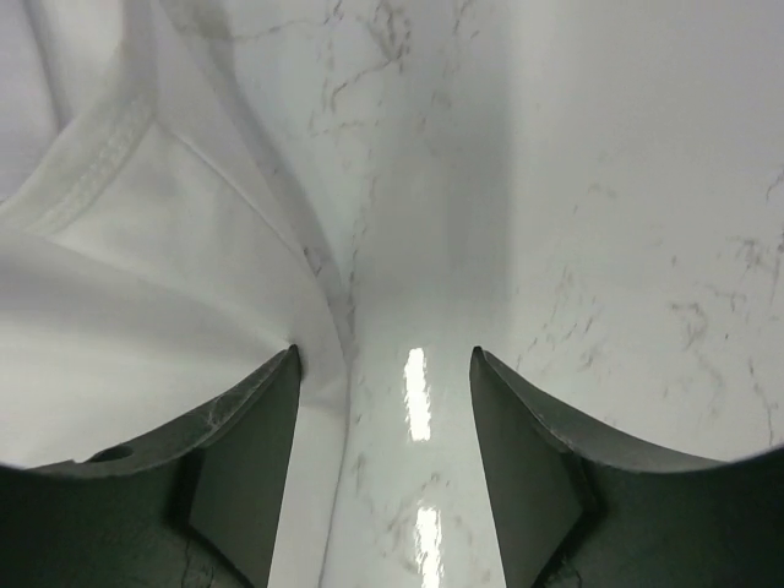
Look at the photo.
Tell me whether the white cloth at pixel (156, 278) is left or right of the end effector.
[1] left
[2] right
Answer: 1
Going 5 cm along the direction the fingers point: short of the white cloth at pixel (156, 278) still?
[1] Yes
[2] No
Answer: 2
